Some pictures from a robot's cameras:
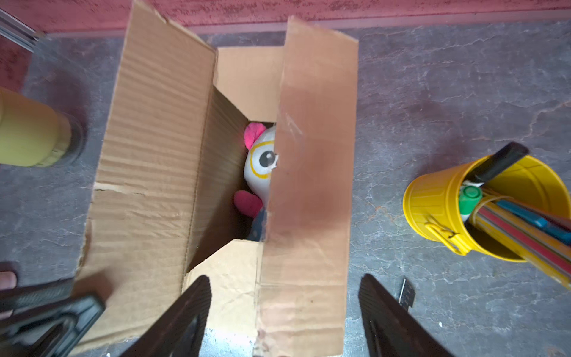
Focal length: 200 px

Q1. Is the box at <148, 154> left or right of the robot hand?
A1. left

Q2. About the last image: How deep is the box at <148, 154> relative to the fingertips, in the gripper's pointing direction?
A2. ~80 mm

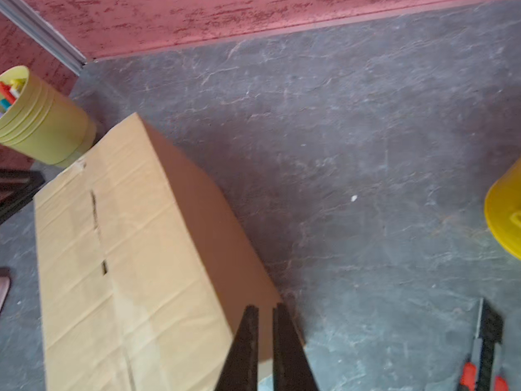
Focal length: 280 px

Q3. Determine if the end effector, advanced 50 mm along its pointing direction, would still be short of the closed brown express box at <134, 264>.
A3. yes

